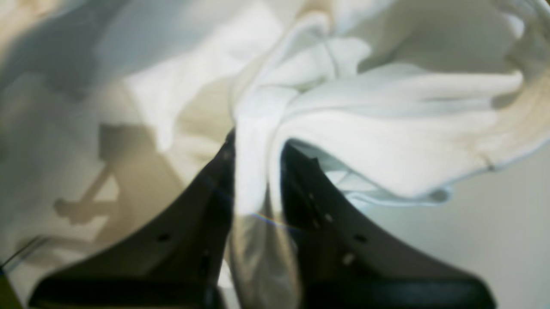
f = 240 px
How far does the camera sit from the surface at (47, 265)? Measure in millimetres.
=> Roughly 187 millimeters
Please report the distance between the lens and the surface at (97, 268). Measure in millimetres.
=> Roughly 46 millimeters
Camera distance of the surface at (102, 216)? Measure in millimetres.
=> Roughly 192 millimeters
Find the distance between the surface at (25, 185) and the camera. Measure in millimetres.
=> Roughly 184 millimeters
